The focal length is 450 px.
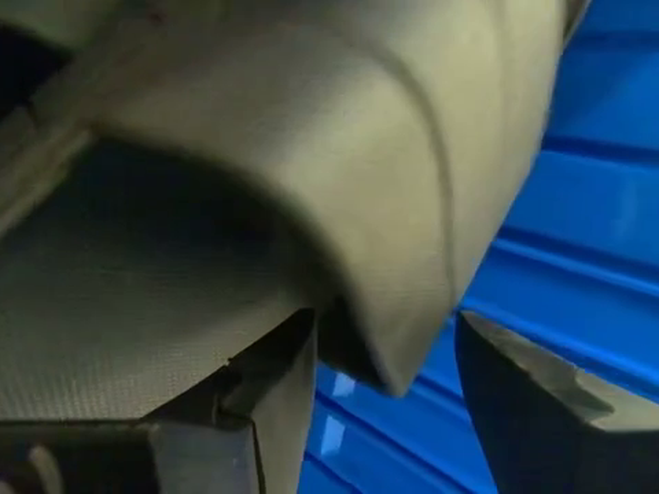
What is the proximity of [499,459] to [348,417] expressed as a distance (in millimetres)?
132

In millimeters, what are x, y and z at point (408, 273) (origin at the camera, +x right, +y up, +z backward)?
(17, -6, -94)

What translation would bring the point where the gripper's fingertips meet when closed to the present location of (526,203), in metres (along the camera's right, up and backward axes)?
(0.053, 0.035, -0.040)

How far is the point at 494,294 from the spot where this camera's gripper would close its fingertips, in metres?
0.07

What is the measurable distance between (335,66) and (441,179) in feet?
0.11

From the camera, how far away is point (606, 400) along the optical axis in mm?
61

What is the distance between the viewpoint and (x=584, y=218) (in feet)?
0.45

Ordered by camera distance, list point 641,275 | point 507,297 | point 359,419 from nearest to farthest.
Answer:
point 641,275
point 507,297
point 359,419

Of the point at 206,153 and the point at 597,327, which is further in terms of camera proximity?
the point at 597,327

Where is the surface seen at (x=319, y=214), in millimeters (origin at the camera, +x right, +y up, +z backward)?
(-2, 5, -75)

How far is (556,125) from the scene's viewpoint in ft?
0.47

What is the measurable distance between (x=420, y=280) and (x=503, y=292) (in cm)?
7.1

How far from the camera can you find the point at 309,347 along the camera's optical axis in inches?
3.61

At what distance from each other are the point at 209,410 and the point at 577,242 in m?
0.13

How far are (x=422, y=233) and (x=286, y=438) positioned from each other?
0.05m

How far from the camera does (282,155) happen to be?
0.237 feet

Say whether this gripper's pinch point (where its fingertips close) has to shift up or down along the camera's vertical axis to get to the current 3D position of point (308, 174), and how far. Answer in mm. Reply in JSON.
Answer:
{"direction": "up", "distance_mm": 32}

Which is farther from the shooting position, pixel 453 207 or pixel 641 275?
pixel 641 275

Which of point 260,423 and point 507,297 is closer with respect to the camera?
point 260,423

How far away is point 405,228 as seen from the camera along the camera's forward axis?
0.295 feet

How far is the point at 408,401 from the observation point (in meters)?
0.19

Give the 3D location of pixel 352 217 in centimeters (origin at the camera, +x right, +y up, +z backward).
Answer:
(0.4, 0.5, -7.9)

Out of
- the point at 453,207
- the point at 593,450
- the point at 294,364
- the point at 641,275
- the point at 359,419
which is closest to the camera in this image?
the point at 593,450

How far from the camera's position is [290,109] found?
7.4 cm

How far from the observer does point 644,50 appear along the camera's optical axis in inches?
4.97

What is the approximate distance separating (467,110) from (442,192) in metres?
0.02

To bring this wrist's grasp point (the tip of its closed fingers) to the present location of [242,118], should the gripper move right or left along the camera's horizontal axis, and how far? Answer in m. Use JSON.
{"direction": "left", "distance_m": 0.029}
